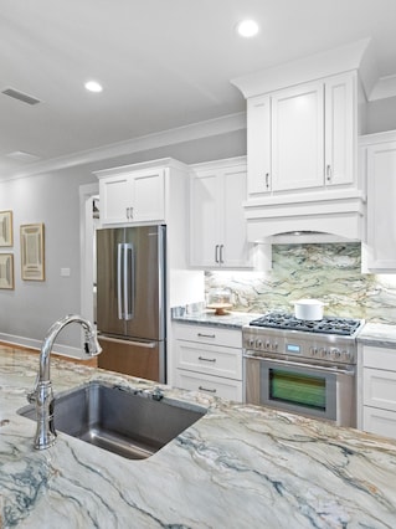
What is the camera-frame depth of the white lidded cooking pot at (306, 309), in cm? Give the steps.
Edge pixels: (293, 309), (324, 309)
True size across the line of sight ~ 23.6 cm
Size in the image = 324 - 293 = 31 px
Focal length ~ 360 px
Depth = focal length * true size / size in the image = 360 * 23.6 / 31 = 274.1 cm
